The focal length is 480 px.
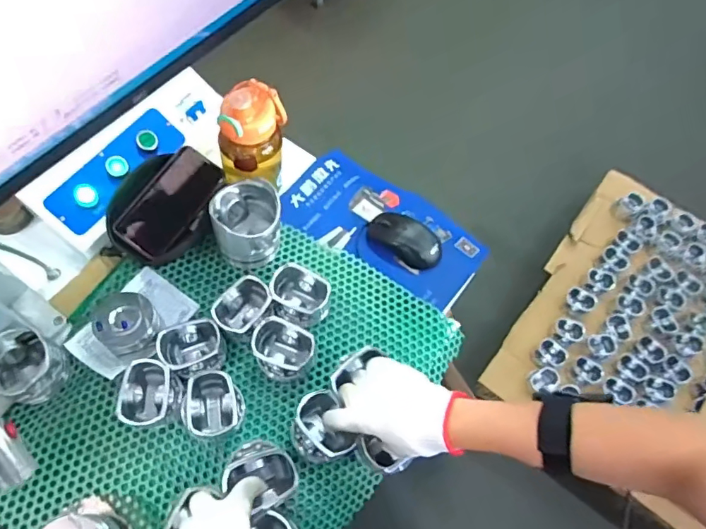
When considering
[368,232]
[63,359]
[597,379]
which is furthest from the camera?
[597,379]

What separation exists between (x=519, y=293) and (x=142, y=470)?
1110 mm

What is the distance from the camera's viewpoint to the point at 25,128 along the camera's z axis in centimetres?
41.8

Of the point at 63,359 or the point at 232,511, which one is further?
the point at 63,359

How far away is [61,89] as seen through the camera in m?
0.434

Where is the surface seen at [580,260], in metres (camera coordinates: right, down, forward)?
(0.625, 0.000, 1.393)

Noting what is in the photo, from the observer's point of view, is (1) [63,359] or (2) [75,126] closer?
(2) [75,126]

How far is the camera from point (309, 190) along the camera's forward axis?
0.756 meters

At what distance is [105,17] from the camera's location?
44.4 centimetres

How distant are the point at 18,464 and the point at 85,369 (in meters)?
0.261

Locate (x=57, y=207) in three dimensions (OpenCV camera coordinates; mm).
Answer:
(-404, -76, 642)

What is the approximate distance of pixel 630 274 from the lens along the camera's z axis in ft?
4.494

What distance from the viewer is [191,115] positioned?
29.30 inches

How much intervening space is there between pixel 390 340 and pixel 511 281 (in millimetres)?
852

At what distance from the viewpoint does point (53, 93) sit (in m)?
0.429

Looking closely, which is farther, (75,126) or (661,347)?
(661,347)

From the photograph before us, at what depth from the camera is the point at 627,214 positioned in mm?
1424

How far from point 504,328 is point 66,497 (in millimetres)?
1097

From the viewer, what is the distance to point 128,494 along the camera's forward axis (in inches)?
20.11

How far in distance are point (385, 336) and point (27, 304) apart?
0.486 meters

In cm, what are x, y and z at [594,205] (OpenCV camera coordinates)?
(69.7, -15.9, 149.0)

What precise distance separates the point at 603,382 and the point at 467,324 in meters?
0.358

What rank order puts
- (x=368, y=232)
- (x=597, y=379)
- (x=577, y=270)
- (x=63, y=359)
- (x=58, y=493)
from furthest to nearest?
(x=577, y=270) > (x=597, y=379) > (x=368, y=232) > (x=63, y=359) > (x=58, y=493)
